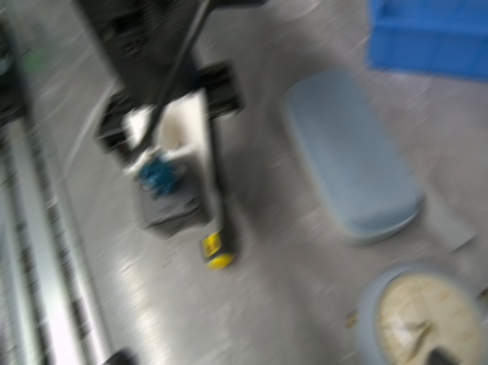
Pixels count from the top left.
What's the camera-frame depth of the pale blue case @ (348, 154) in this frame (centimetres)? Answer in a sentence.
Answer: The pale blue case @ (348, 154) is at a depth of 26.0cm.
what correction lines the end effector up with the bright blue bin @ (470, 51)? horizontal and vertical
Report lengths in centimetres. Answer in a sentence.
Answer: Depth aside, aligning with the bright blue bin @ (470, 51) needs a move of 22.2cm to the right and 7.8cm up.
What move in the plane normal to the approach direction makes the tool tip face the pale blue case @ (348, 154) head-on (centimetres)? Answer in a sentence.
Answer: To aim the arm at the pale blue case @ (348, 154), jog it 7.1cm to the right and 0.2cm up.
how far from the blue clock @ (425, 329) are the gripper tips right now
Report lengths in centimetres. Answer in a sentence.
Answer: The blue clock @ (425, 329) is located 13.3cm from the end effector's fingertips.
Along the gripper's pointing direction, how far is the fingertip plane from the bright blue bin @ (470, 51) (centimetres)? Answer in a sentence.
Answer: To be level with the bright blue bin @ (470, 51), the gripper must still advance 28.8cm.
